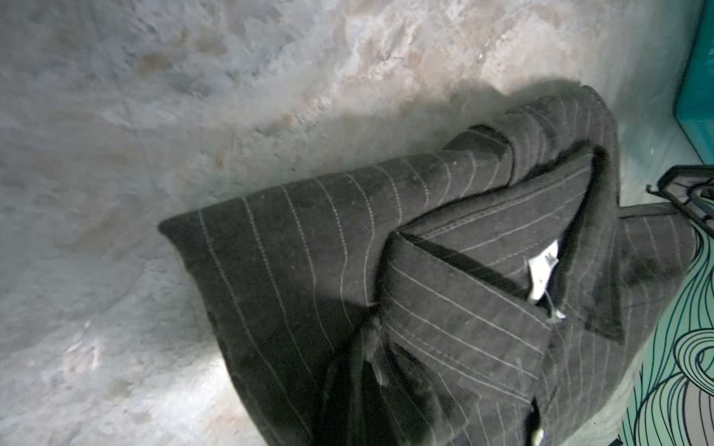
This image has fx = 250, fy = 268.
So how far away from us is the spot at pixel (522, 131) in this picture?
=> 11.7 cm
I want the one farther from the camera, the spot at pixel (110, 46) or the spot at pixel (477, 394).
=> the spot at pixel (477, 394)
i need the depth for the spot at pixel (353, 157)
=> 11.1 cm
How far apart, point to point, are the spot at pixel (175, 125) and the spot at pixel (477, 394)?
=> 15.4 cm
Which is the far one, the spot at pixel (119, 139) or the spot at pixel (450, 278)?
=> the spot at pixel (450, 278)
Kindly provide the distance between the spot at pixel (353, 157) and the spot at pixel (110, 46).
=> 8.2 cm
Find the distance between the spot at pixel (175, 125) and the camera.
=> 8.0 cm
